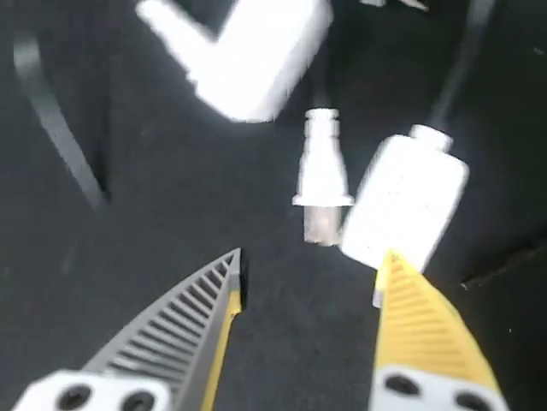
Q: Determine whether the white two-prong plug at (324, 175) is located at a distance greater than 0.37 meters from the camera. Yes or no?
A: No.
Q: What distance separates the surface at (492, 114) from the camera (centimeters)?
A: Approx. 15.0 centimeters.
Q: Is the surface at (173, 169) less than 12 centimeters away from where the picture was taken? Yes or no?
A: No.
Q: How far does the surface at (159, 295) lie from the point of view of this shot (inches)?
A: Approx. 7.4 inches.
